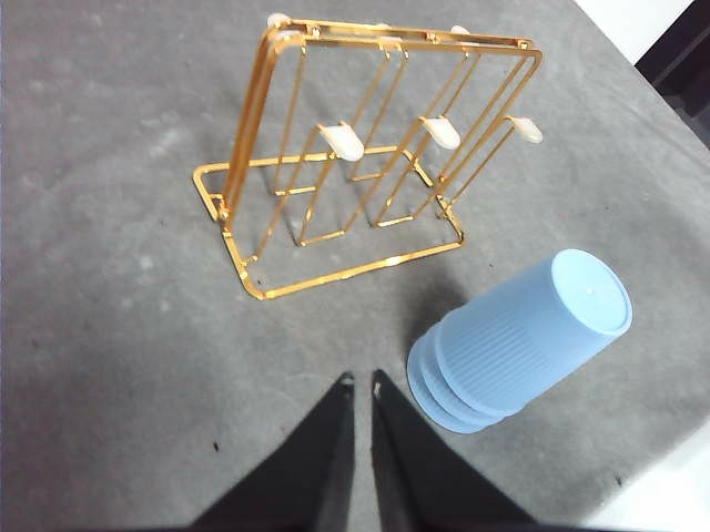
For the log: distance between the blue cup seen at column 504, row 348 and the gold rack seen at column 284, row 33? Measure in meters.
About 0.214 metres.
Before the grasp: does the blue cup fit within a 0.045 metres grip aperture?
No.
